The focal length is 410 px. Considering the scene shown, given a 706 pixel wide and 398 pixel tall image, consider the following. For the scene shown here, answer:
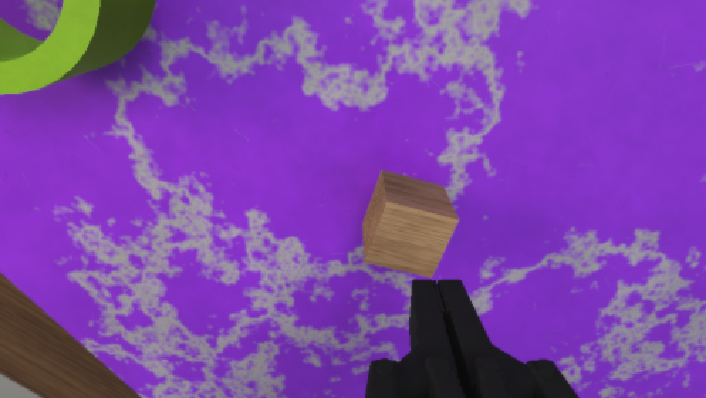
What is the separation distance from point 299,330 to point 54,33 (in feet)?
0.71

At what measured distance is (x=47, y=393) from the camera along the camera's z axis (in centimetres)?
31.8

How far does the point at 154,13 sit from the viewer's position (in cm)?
19.1

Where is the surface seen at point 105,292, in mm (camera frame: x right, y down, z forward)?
(-161, 60, 271)

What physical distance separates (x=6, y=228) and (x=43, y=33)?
0.408ft

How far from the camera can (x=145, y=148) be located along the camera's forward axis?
0.734 feet

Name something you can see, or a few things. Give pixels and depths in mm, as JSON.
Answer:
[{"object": "block", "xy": [408, 225], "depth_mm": 204}]

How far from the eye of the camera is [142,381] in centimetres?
31.1

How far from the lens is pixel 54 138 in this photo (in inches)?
8.69

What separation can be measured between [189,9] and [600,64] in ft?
0.67

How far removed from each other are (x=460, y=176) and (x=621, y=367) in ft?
0.68

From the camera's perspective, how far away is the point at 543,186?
0.24 metres

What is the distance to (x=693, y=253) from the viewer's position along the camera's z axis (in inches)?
10.22

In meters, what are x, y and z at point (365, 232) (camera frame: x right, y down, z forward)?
(0.007, 0.018, 0.230)

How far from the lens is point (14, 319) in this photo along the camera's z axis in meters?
0.28
